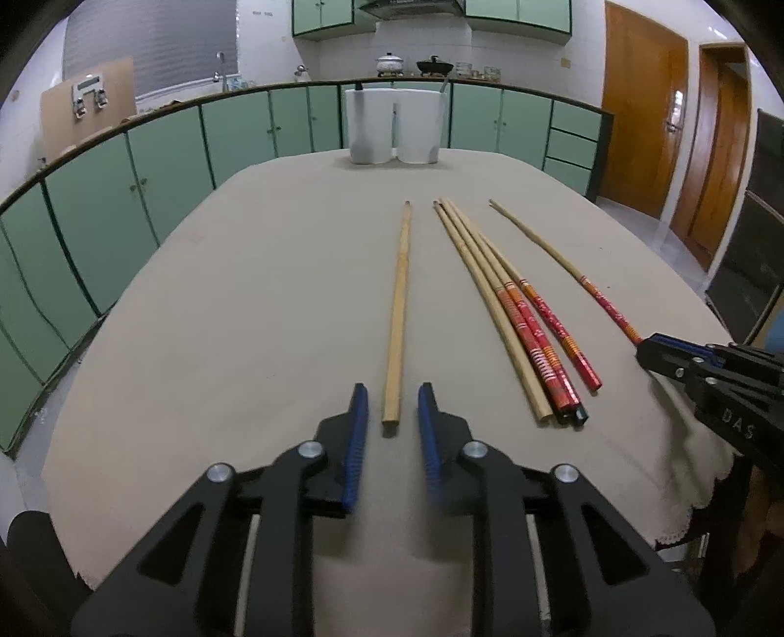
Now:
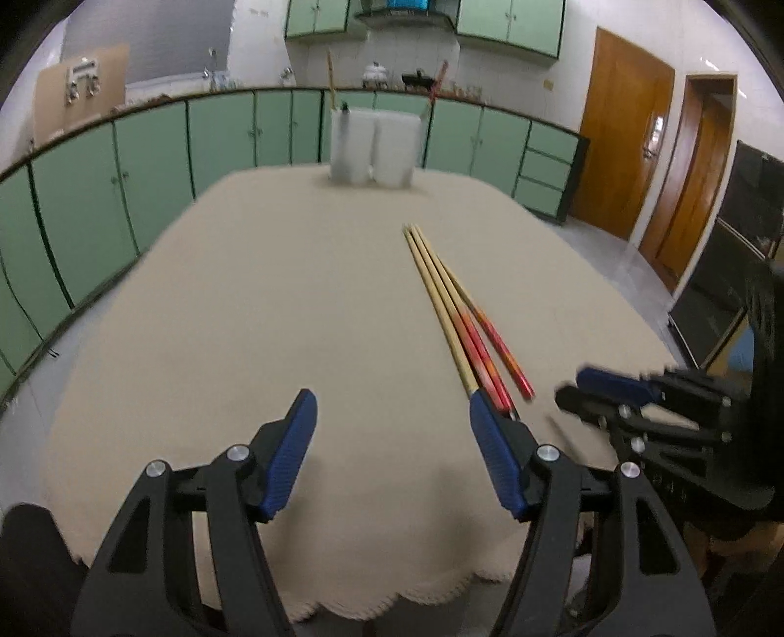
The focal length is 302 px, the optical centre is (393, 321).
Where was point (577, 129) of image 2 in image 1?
[599, 105]
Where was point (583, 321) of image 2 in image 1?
[639, 296]
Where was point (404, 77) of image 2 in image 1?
[420, 64]
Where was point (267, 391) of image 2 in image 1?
[277, 392]
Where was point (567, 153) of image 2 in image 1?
[592, 130]
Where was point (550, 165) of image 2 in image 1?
[576, 143]
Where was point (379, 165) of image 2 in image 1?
[401, 143]
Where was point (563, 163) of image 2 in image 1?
[589, 141]
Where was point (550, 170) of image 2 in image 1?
[577, 149]
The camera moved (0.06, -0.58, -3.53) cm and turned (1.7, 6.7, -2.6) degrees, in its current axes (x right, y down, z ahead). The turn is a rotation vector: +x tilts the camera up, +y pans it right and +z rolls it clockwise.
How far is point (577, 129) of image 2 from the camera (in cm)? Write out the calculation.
Same point in image 1: (599, 105)
Lens distortion: too large to triangulate
Depth ≈ 192.5 cm
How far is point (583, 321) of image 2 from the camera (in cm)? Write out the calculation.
Same point in image 1: (639, 296)
Lens distortion: too large to triangulate
Depth ≈ 24.9 cm
